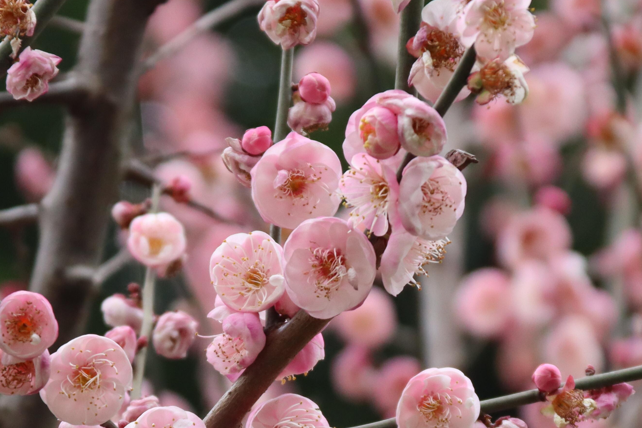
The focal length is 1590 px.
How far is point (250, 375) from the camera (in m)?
0.371
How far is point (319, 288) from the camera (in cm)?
35.2
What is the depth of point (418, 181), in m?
0.349
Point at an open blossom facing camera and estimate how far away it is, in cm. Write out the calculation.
Pixel: (327, 266)
Edge pixels: (326, 218), (330, 317)
Apparent span = √((330 − 326)² + (317 − 218)²) = 99 px
True span ≈ 2.2 cm
Depth = focal length × true span / apparent span = 1590 × 2.2 / 99 = 35.3 cm
